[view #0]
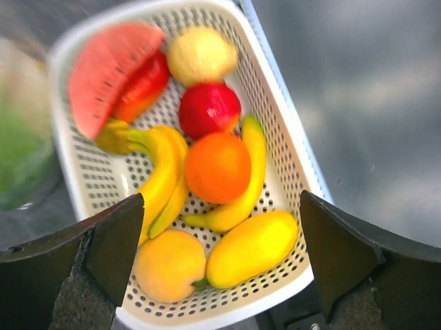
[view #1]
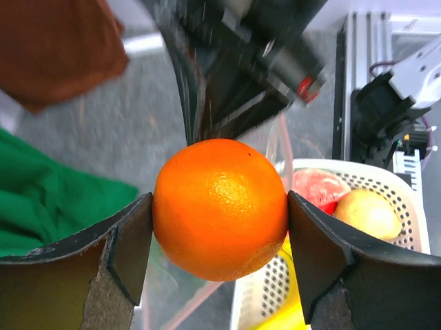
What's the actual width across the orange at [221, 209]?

0.065 m.

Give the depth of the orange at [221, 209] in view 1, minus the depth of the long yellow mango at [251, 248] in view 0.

-0.179 m.

